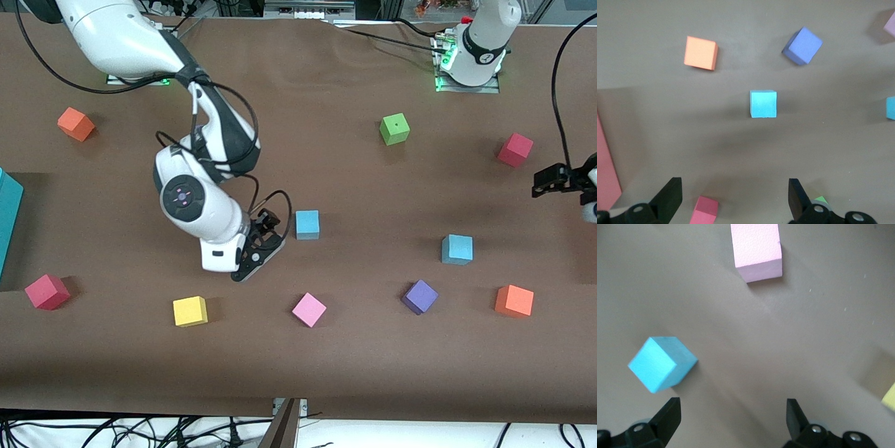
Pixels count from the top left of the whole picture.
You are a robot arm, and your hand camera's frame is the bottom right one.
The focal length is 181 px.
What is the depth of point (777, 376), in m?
0.29
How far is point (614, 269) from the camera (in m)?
0.35
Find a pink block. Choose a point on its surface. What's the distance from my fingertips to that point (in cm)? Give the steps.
Where the fingertips would meet: at (735, 402), depth: about 16.4 cm
Pink block: at (756, 251), depth: about 22.8 cm
Forward = object depth - fingertip depth = 22.8 - 16.4 = 6.4 cm
Right of the fingertips: about 2.2 cm
Down from the fingertips: about -16.8 cm
Straight-line distance = sqrt(forward^2 + right^2 + down^2) = sqrt(6.4^2 + 2.2^2 + (-16.8)^2) = 18.1 cm
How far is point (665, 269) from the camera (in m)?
0.33
